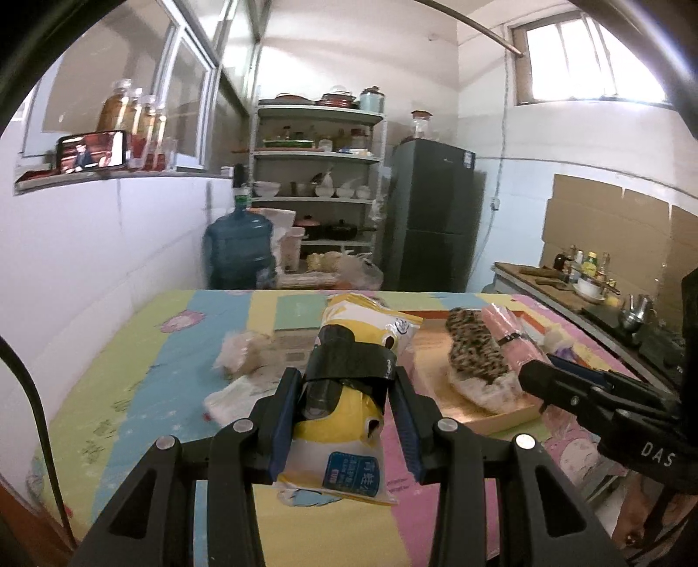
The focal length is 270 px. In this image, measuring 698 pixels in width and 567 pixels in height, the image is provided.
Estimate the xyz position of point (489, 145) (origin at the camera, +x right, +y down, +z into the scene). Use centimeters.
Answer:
(123.2, -136.6, 176.4)

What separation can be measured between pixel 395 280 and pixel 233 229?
1485mm

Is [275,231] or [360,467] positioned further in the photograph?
[275,231]

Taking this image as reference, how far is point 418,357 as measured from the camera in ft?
1.151

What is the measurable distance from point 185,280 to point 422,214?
1.721 meters

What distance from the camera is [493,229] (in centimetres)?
191.8

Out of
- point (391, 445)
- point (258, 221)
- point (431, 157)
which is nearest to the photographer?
point (391, 445)

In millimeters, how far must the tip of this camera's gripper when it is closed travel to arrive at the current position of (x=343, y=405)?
33

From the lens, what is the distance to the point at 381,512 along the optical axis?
0.523 ft

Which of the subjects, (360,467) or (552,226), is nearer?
(360,467)

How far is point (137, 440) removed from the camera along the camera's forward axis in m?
0.177

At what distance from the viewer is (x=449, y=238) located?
2.048m

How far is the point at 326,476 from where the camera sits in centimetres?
8.4

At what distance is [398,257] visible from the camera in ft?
6.855

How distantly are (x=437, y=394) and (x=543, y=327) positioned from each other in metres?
0.284

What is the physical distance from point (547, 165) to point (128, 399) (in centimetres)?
219.5

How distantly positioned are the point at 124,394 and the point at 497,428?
1.389 feet

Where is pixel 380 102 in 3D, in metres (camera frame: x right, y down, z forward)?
(0.266, -1.574, 1.640)

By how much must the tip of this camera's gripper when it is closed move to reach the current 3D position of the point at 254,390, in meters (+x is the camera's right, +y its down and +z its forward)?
(-0.089, 0.049, 0.112)

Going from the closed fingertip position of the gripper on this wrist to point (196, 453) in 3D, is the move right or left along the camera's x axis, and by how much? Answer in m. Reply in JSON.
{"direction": "left", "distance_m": 0.047}

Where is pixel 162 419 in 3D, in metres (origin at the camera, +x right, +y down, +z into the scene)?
(-0.190, 0.119, 0.210)

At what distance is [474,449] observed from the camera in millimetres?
63

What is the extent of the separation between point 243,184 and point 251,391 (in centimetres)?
92.0

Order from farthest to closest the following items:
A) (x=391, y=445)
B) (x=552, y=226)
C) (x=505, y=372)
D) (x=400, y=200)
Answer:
(x=400, y=200), (x=552, y=226), (x=505, y=372), (x=391, y=445)

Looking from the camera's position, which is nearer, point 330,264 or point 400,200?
point 330,264

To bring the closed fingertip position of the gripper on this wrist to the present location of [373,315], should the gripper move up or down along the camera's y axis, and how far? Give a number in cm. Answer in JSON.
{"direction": "up", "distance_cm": 2.9}

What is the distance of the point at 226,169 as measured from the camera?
4.067ft
